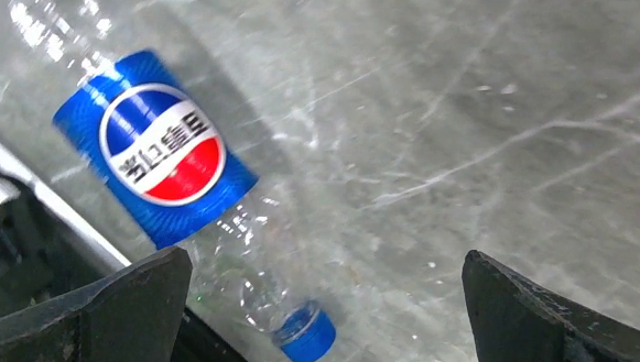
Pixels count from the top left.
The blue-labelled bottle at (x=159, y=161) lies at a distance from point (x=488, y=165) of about 16.5 cm.
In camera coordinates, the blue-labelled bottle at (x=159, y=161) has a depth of 20.7 cm.
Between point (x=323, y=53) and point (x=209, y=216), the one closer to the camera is point (x=209, y=216).
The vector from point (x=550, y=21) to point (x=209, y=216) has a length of 19.3 cm.
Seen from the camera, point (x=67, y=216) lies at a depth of 26.9 cm.
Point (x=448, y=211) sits 25.6 cm from the camera.
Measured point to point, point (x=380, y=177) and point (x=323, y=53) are 7.1 cm apart.
